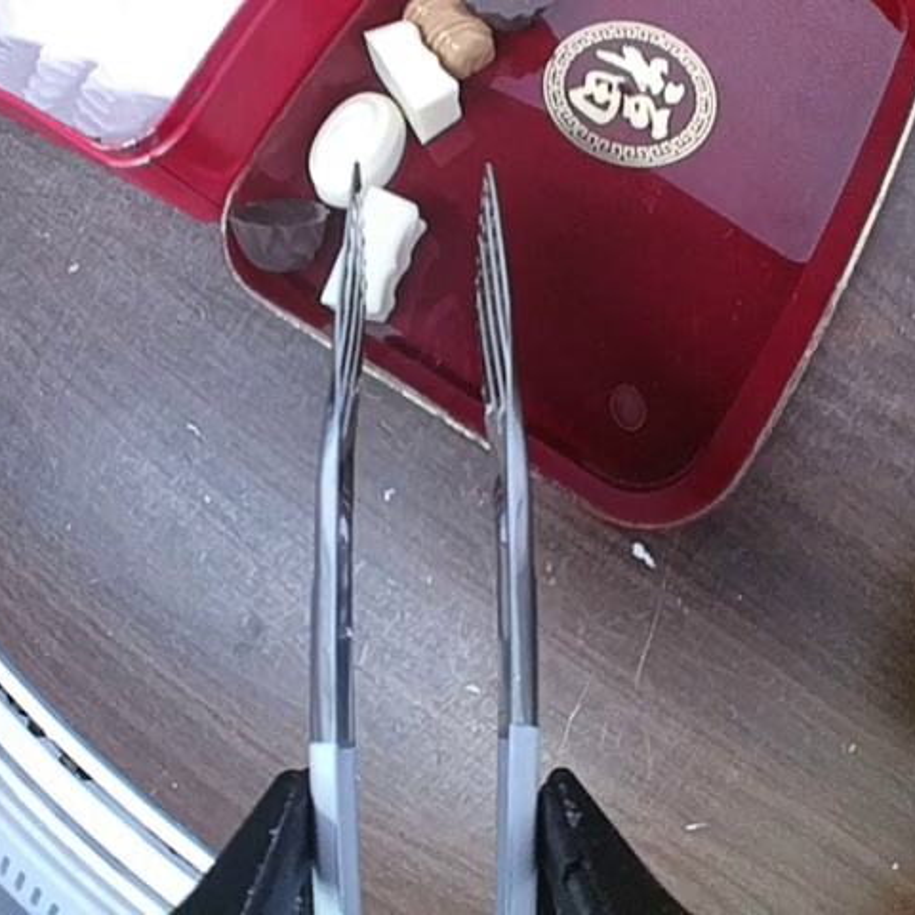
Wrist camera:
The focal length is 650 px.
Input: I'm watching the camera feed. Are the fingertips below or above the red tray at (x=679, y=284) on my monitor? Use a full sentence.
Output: In the image, the fingertips are below the red tray at (x=679, y=284).
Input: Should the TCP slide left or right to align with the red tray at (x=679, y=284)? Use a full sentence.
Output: Relative to the end effector, the red tray at (x=679, y=284) falls on the right.
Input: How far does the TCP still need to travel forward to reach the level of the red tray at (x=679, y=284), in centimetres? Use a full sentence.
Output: The gripper's remaining advance to be level with the red tray at (x=679, y=284) is 11.5 centimetres.
